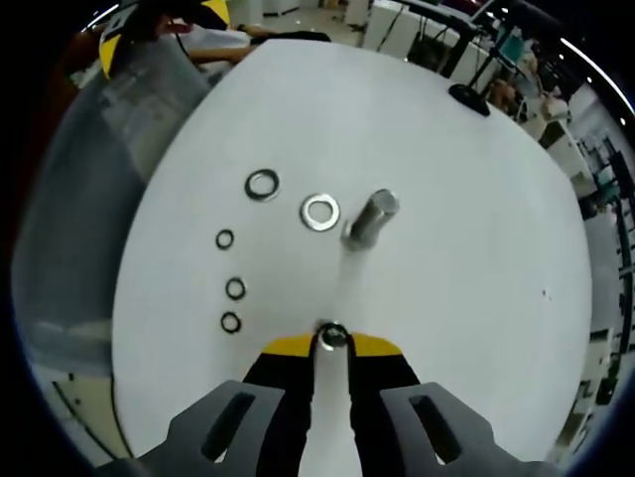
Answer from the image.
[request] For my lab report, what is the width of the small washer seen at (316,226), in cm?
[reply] 3.5 centimetres
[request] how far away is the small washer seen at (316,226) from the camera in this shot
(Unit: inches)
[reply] 7.2 inches
